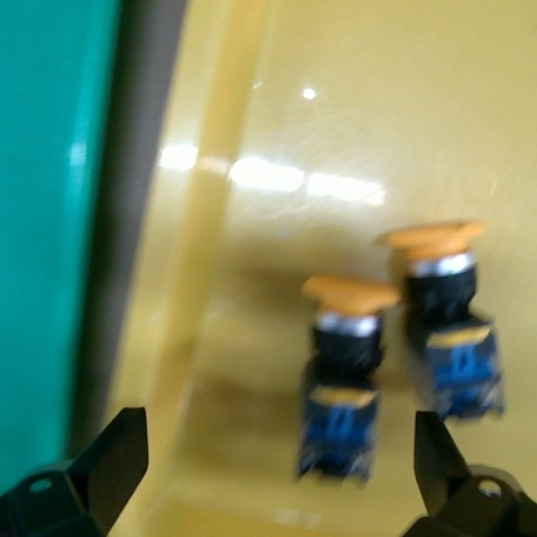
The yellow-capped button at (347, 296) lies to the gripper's right.
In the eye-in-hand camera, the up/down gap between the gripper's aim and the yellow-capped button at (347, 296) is four centimetres up.
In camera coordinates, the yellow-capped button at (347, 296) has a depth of eighteen centimetres.
